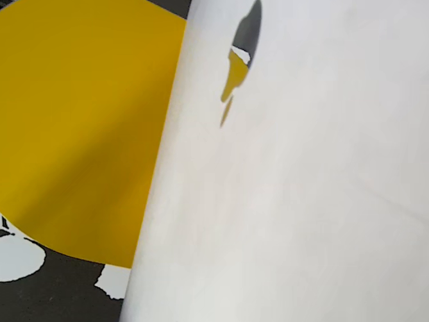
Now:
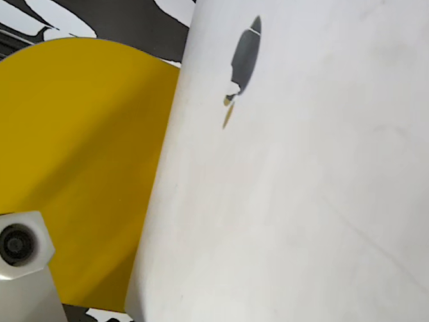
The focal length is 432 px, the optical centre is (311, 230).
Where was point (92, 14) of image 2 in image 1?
out of view
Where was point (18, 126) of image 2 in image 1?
[25, 74]
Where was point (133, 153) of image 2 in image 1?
[141, 107]
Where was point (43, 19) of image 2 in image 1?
out of view
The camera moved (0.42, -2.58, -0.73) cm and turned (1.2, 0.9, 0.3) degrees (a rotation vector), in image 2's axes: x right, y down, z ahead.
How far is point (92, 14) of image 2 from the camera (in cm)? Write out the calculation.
Same point in image 1: out of view, so can't triangulate
Depth by eye ≈ 52.2 cm
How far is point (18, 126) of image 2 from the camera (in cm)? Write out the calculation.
Same point in image 1: (25, 74)
Lens distortion: small, but non-square pixels can throw off triangulation
Depth by eye ≈ 31.5 cm
